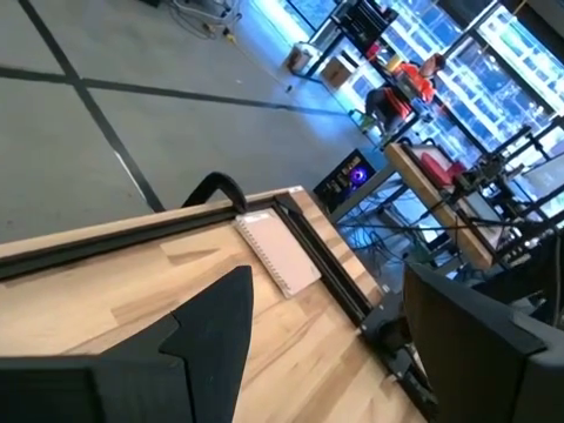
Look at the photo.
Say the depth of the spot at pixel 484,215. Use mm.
2322 mm from the camera.
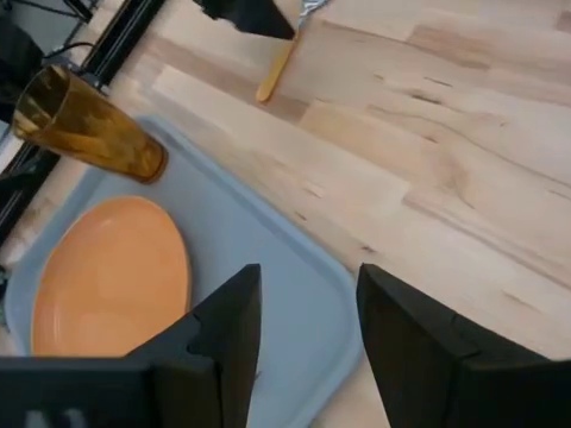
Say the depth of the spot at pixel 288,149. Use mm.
434 mm from the camera.
